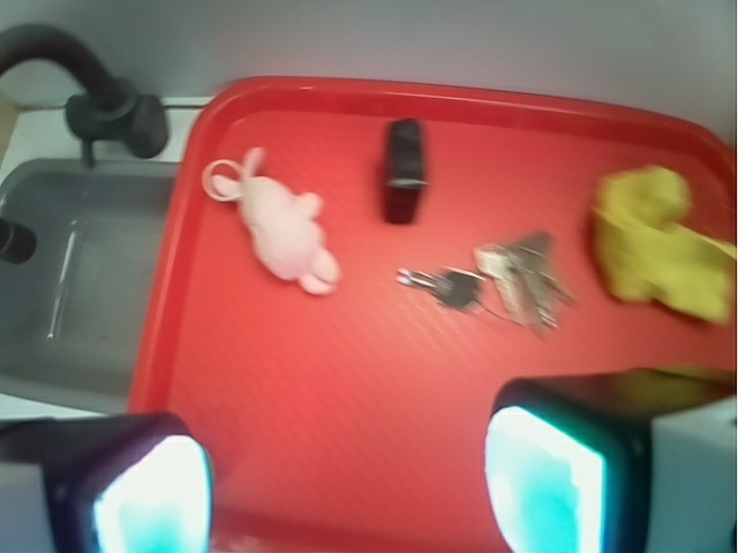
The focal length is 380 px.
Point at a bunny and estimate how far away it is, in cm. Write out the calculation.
Pixel: (278, 216)
Edges: (253, 241), (313, 194)
Span in the image = √((313 - 253)² + (241 - 194)²) = 76 px
True span ≈ 4.4 cm
Distance = focal length · true span / span in the image = 380 · 4.4 / 76 = 22.0 cm
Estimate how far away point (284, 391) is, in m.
0.224
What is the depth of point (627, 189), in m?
0.228
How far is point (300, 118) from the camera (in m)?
0.266
